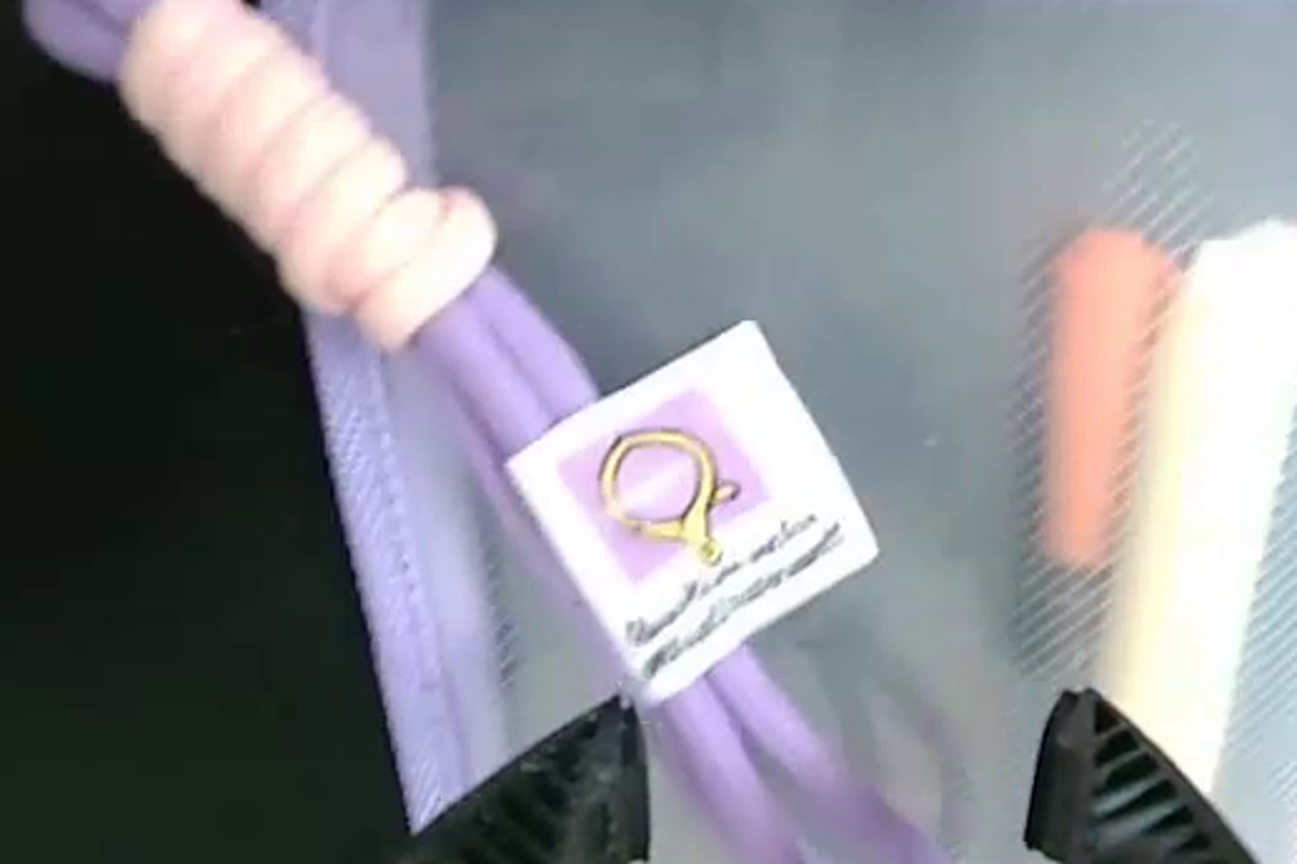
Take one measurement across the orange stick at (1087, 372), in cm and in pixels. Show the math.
True size ≈ 4.5 cm
Opposite edges: (1044, 551), (1123, 230)
Size in the image = sqrt((1123 - 1044)^2 + (551 - 230)^2) = 331 px
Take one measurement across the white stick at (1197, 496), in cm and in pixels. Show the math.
True size ≈ 2.1 cm
Opposite edges: (1132, 483), (1272, 512)
Size in the image = sqrt((1272 - 1132)^2 + (512 - 483)^2) = 143 px
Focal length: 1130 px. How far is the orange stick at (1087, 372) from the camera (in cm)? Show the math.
Distance from the camera = focal length * true size / size in the image = 1130 * 4.5 / 331 = 15.4 cm
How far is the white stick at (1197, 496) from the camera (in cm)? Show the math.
Distance from the camera = focal length * true size / size in the image = 1130 * 2.1 / 143 = 16.6 cm
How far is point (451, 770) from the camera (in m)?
0.18
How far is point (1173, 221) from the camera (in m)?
0.15
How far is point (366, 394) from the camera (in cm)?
15.4
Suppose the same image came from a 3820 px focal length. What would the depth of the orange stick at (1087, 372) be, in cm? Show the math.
Distance from the camera = focal length * true size / size in the image = 3820 * 4.5 / 331 = 51.9 cm
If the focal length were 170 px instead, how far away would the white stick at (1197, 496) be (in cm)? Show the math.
Distance from the camera = focal length * true size / size in the image = 170 * 2.1 / 143 = 2.5 cm
